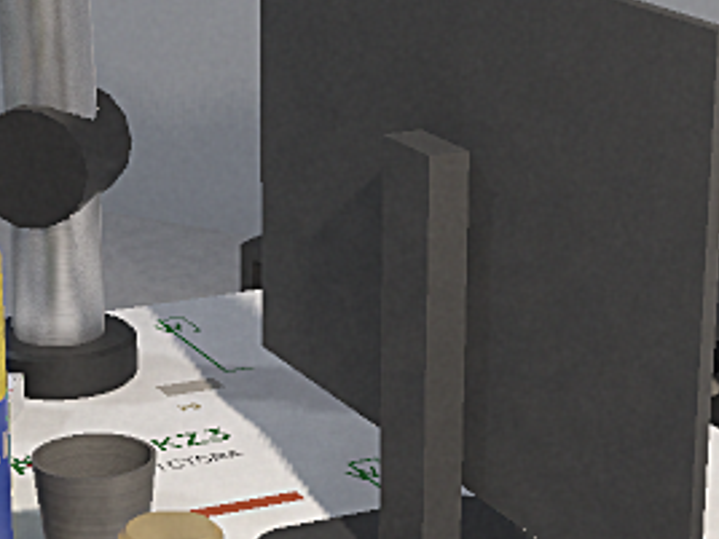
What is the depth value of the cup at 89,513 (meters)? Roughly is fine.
1.4 metres
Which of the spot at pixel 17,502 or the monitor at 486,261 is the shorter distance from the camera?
The monitor at 486,261
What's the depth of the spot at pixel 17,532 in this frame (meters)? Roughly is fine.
1.5 metres
